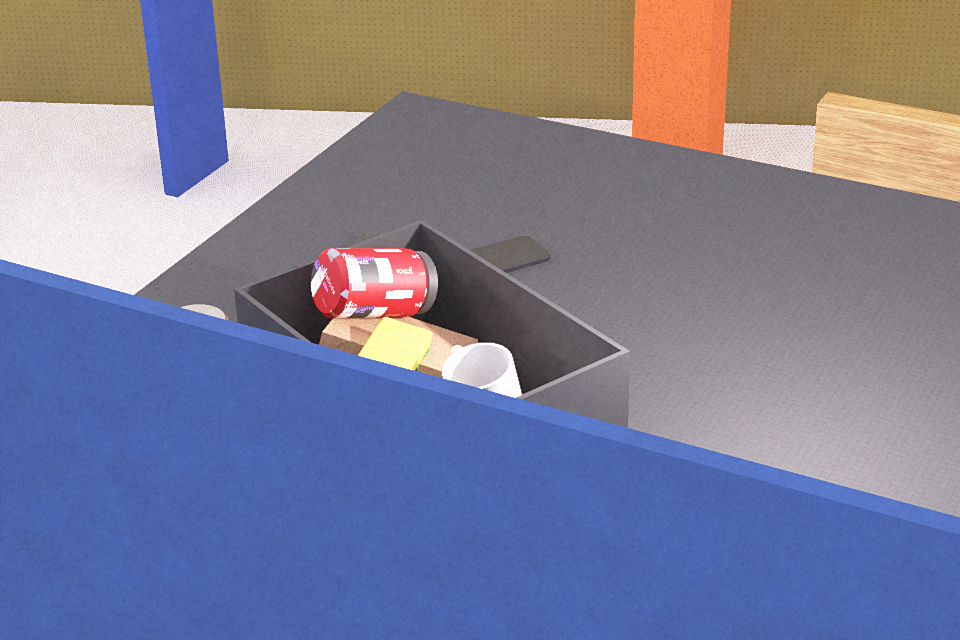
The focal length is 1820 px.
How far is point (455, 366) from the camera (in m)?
1.94
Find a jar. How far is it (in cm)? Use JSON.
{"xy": [373, 283], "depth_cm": 203.4}
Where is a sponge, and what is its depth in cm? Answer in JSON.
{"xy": [398, 344], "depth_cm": 198.9}
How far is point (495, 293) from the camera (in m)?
2.09
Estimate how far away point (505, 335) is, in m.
2.10
